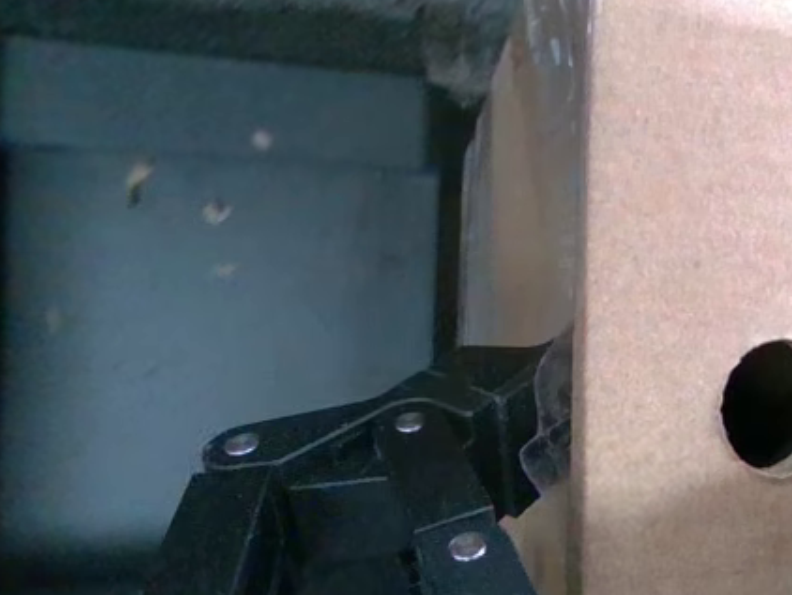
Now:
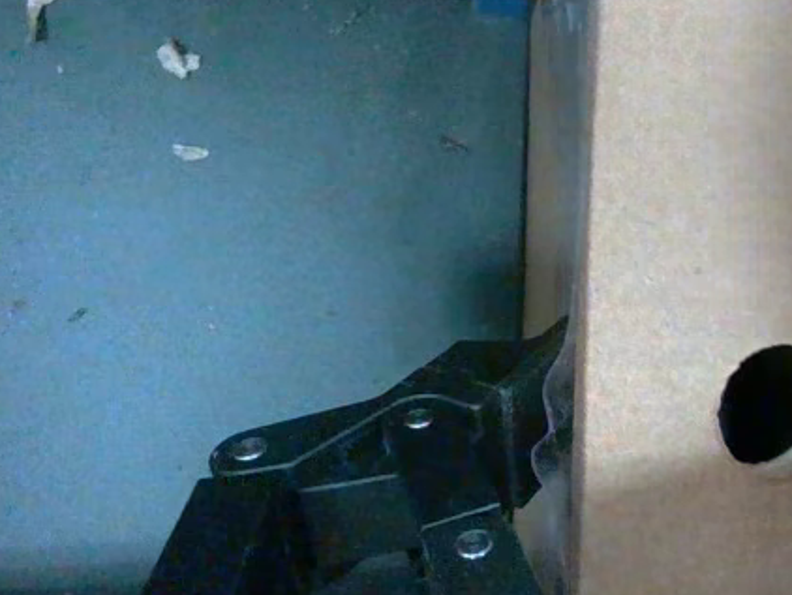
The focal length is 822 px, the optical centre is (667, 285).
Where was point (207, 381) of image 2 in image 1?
[228, 413]
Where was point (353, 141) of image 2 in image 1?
[324, 261]
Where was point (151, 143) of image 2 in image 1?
[200, 263]
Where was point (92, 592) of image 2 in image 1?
[152, 548]
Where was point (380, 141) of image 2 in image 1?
[341, 260]
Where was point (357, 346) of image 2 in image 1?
[325, 390]
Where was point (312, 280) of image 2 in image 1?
[297, 348]
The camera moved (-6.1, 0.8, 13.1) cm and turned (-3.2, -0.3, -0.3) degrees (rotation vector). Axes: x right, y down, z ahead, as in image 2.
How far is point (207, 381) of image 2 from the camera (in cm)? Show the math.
In image 1: (228, 413)
Lens distortion: small
Corrected for the turn = (228, 413) rotated by (3.2, 0.3, 0.3) degrees = (236, 364)
Disparity in x = 236 - 207 = 29 px
Pixels from centre = 236 - 667 = -431 px
Depth = (focal length * move right - pixels from centre * move ahead) / disparity = (822 * (-6.1) - (-431) * 13.1) / 29 = (-5014.2 - (-5646.1)) / 29 = 631.9 / 29 = 21.8 cm
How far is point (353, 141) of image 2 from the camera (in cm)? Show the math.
In image 1: (324, 261)
Lens distortion: small
Corrected for the turn = (324, 261) rotated by (3.2, 0.3, 0.3) degrees = (328, 213)
Disparity in y = 213 - 141 = 72 px
Pixels from centre = 213 - 285 = -72 px
Depth = (focal length * move down - pixels from centre * move ahead) / disparity = (822 * 0.8 - (-72) * 13.1) / 72 = (657.6 - (-943.2)) / 72 = 1600.8 / 72 = 22.2 cm
